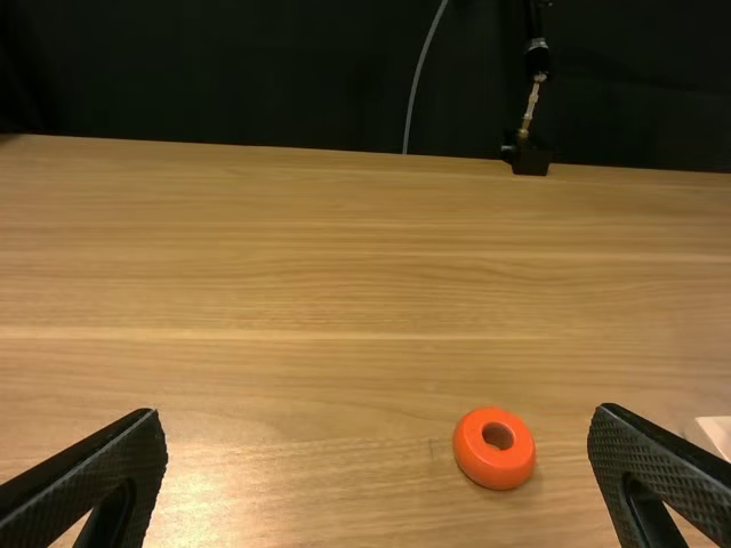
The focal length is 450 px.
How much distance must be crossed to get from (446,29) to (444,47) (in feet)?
0.076

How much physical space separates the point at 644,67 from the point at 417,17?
36.0 centimetres

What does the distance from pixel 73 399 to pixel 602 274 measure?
0.418 metres

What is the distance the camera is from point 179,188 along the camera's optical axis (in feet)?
1.537

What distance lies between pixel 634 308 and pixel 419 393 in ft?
0.704

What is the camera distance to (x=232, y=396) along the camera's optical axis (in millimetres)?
263

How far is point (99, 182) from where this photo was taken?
1.523 ft

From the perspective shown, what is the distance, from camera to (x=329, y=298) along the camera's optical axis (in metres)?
0.345

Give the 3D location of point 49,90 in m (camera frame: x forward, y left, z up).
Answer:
(0.619, 0.448, 0.254)

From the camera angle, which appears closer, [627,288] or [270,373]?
[270,373]

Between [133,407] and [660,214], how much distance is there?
573mm

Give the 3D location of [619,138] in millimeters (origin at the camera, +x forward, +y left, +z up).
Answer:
(729, -412, 219)

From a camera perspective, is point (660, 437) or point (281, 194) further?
point (281, 194)

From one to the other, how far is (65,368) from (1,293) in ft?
0.330

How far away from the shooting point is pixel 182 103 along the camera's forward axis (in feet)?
2.094

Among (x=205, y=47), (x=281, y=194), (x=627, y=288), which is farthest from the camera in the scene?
(x=205, y=47)

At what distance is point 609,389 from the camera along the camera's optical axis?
294 millimetres

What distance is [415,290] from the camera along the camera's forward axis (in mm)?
362

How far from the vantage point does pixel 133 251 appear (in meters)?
0.372

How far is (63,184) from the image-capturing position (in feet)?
1.492

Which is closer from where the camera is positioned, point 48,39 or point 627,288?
point 627,288

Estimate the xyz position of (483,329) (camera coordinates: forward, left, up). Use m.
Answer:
(0.332, -0.085, -0.043)

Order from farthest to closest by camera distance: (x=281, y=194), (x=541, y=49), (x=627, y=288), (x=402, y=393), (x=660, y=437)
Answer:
(x=541, y=49) → (x=281, y=194) → (x=627, y=288) → (x=402, y=393) → (x=660, y=437)
